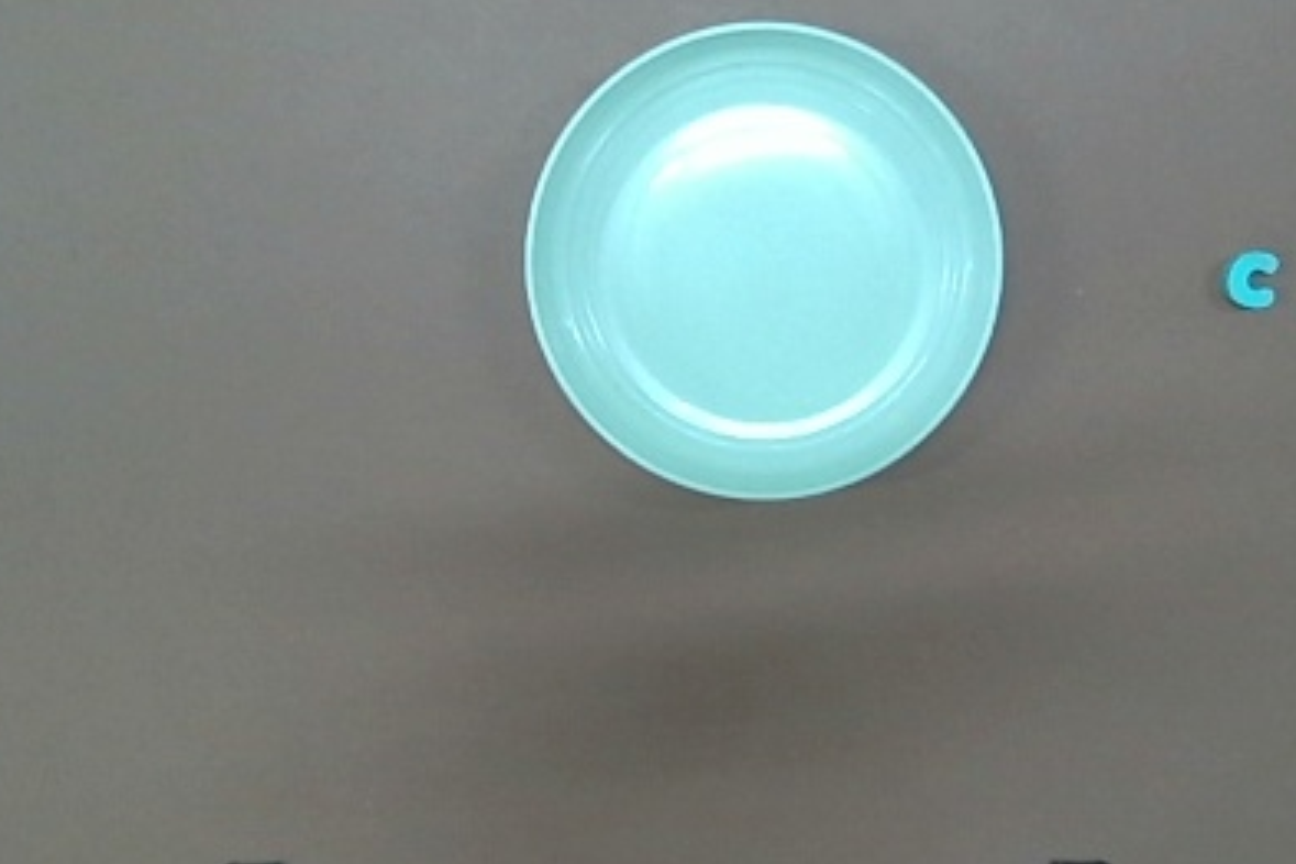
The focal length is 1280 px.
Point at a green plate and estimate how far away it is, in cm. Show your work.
Pixel: (766, 252)
Opposite edges: (596, 428), (932, 92)
Size in pixels = √((932 − 596)² + (428 − 92)²) = 475 px
True size ≈ 19.6 cm
Distance = focal length × true size ÷ size in pixels = 1280 × 19.6 ÷ 475 = 52.8 cm
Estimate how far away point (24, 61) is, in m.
0.543
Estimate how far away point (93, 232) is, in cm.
55.5
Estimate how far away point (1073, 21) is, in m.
0.539
